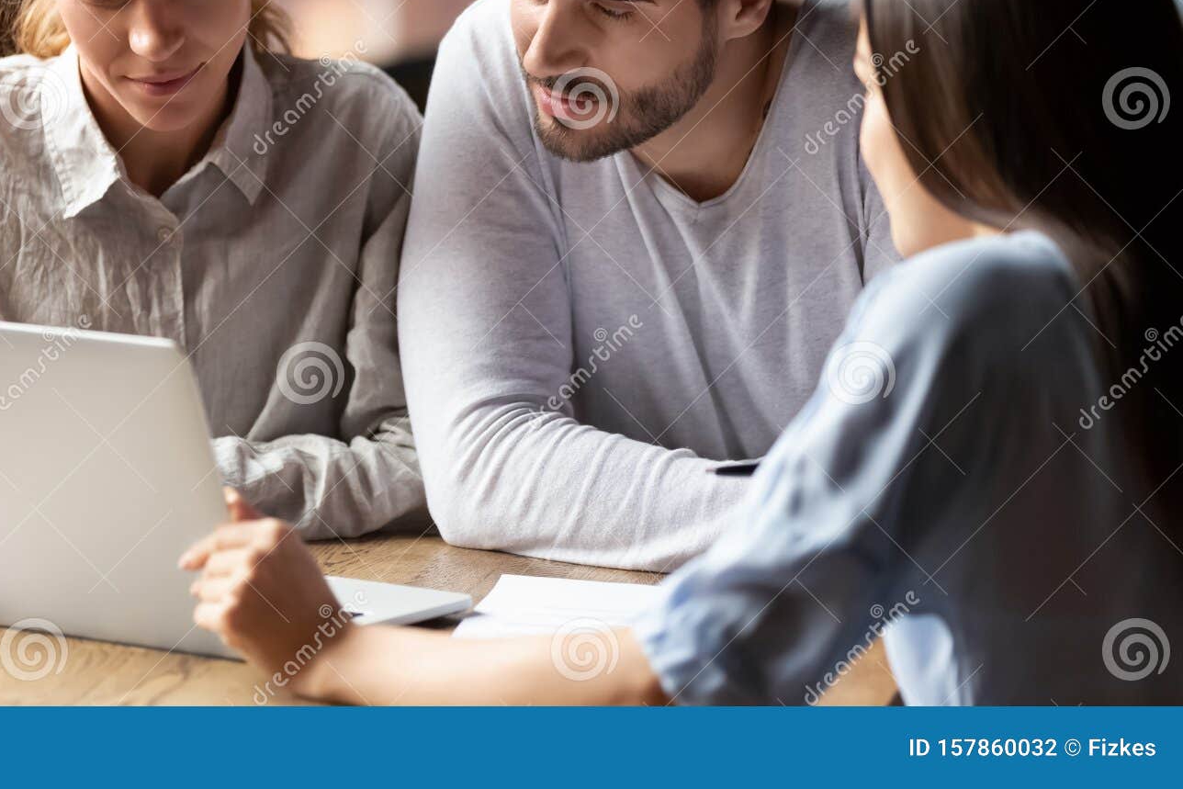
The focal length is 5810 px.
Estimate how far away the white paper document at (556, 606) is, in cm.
336.4
